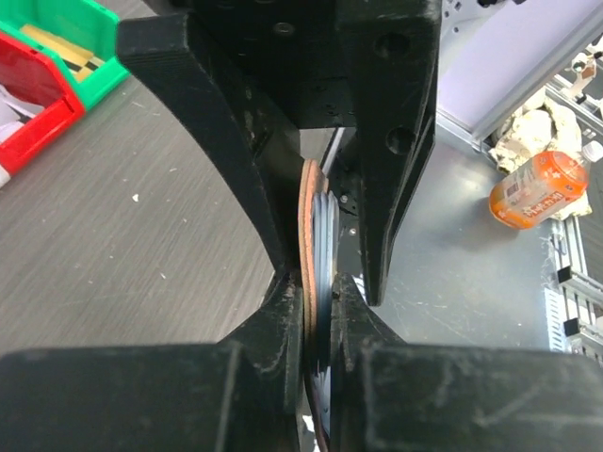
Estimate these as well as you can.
**Question:** I'm checking: the surface at (120, 181) further than 10 inches from the camera? Return a boolean.
**Answer:** true

**Question:** The surface at (435, 169) is less than 13 inches from camera, true? Return a boolean.
**Answer:** false

**Question:** Which of the surface at (448, 316) and the surface at (300, 91) is the camera farther from? Reply in plain English.
**Answer:** the surface at (448, 316)

**Question:** distance from camera to the surface at (536, 83)? Reply in plain English.
**Answer:** The camera is 30.3 inches from the surface at (536, 83).

**Question:** Looking from the camera, how much further away is the surface at (601, 212) than the surface at (129, 86)? Reply in plain English.
**Answer:** About 95.8 inches.

**Question:** Give me the direct distance from the surface at (435, 169) to the surface at (601, 212). Reply in plain English.
**Answer:** Just about 119.9 inches.

**Question:** Please compute the straight-line distance between the surface at (536, 83) and the surface at (129, 86). Reply in plain English.
**Answer:** 28.7 inches or so.

